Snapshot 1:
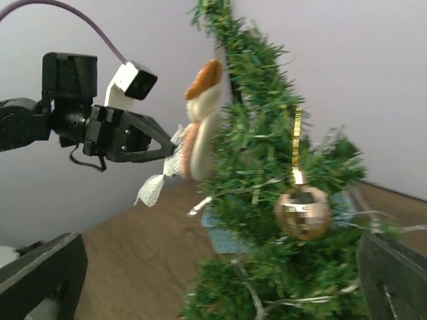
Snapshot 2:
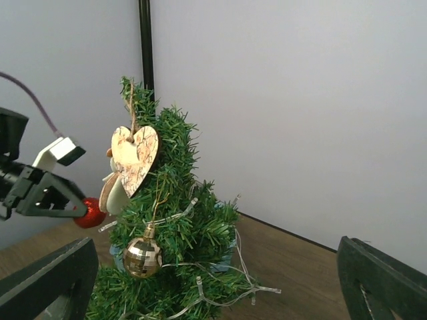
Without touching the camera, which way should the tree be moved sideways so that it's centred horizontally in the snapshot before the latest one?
Left.
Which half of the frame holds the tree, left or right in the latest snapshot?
Left.
